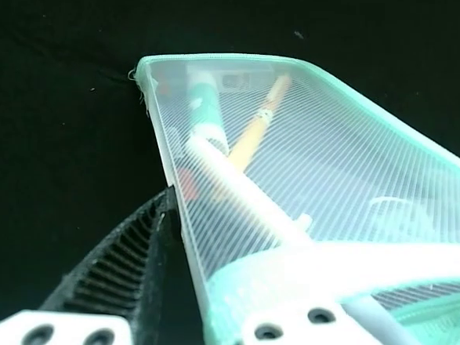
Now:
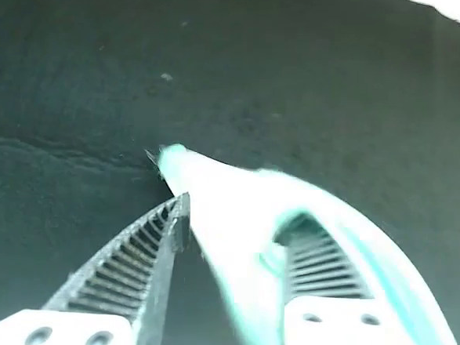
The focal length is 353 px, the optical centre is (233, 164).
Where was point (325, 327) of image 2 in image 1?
on the gripper
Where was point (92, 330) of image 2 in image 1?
on the gripper
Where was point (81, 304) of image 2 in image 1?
on the gripper
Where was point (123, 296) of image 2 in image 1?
on the gripper
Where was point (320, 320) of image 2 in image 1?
on the gripper
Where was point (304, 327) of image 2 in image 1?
on the gripper
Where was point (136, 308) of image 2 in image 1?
on the gripper
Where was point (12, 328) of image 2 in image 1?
on the gripper
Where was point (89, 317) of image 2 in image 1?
on the gripper
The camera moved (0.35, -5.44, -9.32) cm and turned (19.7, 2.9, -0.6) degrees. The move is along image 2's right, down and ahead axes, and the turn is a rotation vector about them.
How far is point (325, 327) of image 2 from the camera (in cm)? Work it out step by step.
Match in image 1: it moves with the camera, so can't triangulate
Depth by eye ≈ 7.5 cm
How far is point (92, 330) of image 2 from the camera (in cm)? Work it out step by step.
Match in image 1: it moves with the camera, so can't triangulate
Depth by eye ≈ 7.0 cm
